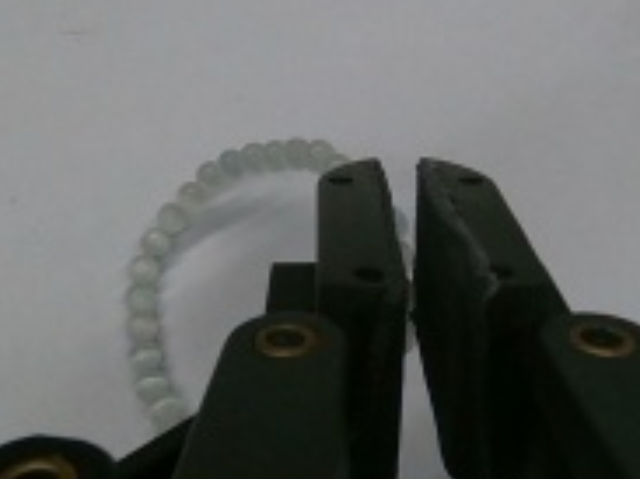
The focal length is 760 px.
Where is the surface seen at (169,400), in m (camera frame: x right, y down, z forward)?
(-0.028, 0.030, 0.142)

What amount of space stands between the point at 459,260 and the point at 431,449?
0.057m

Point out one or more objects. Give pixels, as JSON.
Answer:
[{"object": "pale bead bracelet", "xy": [183, 256]}]

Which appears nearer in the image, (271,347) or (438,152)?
(271,347)

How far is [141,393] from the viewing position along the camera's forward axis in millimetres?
143

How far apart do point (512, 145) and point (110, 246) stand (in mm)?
86

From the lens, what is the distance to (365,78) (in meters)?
0.167

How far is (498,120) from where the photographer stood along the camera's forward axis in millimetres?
160

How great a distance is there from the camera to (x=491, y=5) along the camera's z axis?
0.172 metres

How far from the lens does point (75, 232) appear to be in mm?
158

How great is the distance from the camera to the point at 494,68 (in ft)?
0.543

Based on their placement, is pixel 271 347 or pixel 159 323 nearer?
pixel 271 347

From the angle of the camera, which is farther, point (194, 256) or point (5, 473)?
point (194, 256)

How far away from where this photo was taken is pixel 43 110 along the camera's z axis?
0.563 feet

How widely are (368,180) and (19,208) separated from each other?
0.087 m

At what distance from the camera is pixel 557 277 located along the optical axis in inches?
5.70

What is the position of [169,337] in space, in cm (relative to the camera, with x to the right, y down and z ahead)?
(-2.9, 1.9, 14.7)
